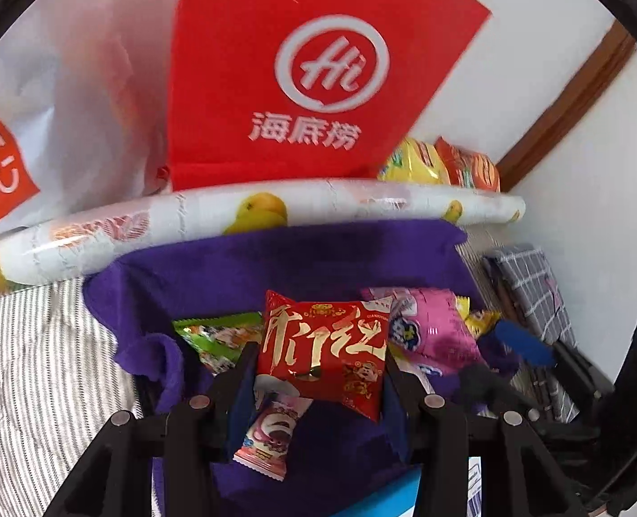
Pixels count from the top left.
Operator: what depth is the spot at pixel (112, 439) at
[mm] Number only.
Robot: 48
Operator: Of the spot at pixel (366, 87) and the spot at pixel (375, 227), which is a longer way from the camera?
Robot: spot at pixel (375, 227)
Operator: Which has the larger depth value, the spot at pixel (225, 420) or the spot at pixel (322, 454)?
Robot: spot at pixel (322, 454)
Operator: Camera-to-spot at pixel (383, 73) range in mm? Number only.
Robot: 177
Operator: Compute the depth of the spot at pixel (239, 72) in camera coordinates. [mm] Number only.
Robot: 148
